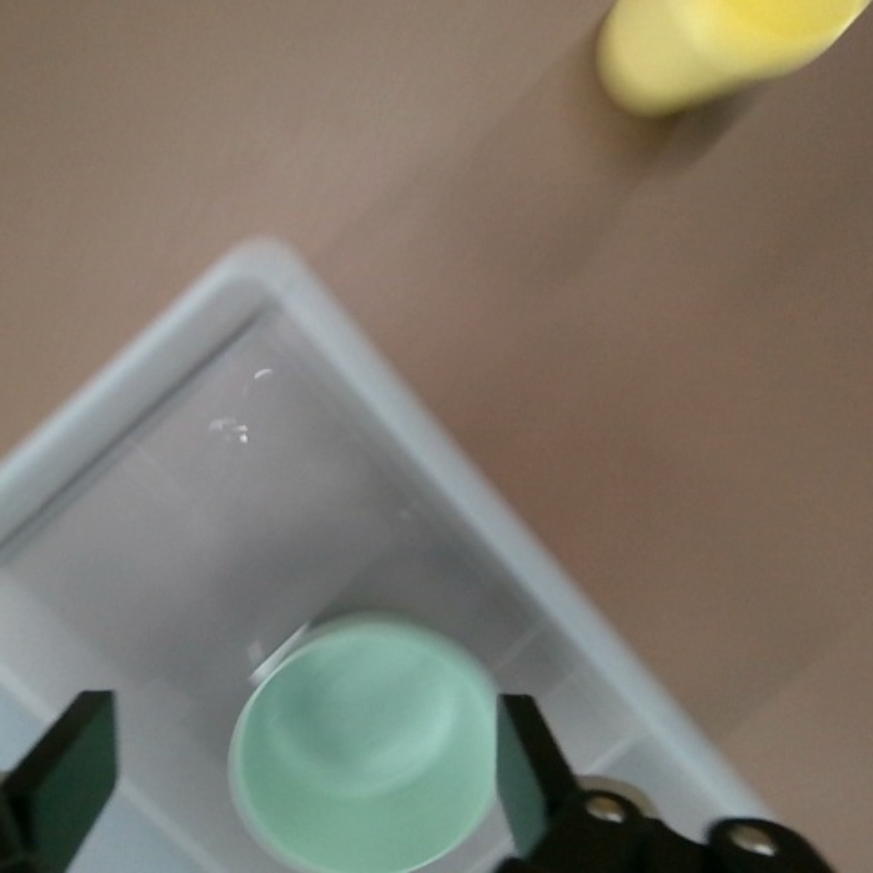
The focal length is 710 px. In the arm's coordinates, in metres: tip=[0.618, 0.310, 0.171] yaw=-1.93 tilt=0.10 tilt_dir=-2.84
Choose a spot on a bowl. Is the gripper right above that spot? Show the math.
Bowl: pixel (364, 739)
Where the gripper would land: (308, 511)
Gap right in the image ~ 0.025 m
Gap up in the image ~ -0.122 m
Image right, in the arm's axes = (cos(yaw), sin(yaw)) = (cos(-1.93), sin(-1.93)) = (-0.352, -0.936)
Image up, in the arm's axes = (-sin(yaw), cos(yaw)) = (0.936, -0.352)
Move = gap right * image right + gap up * image up = 0.025 * (-0.352, -0.936) + (-0.122) * (0.936, -0.352) = (-0.123, 0.020) m
Goal = tip + move = (0.618, 0.310) + (-0.123, 0.020) = (0.495, 0.330) m
Distance to move = sqrt((-0.123)**2 + 0.020**2) = 0.125 m
Lined up (within 0.02 m)? 0.125 >= 0.02, so no
